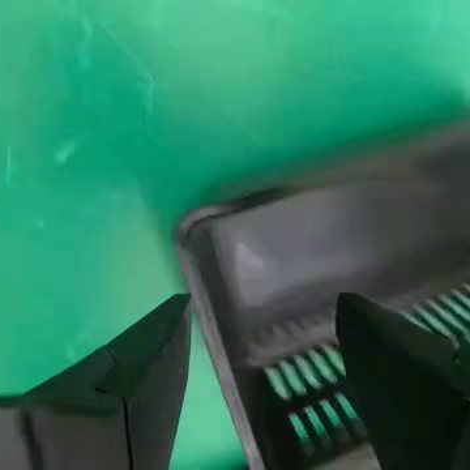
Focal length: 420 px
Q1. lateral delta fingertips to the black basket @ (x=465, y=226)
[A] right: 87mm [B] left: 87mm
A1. [A] right: 87mm

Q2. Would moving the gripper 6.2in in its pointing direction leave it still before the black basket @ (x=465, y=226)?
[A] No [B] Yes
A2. [A] No

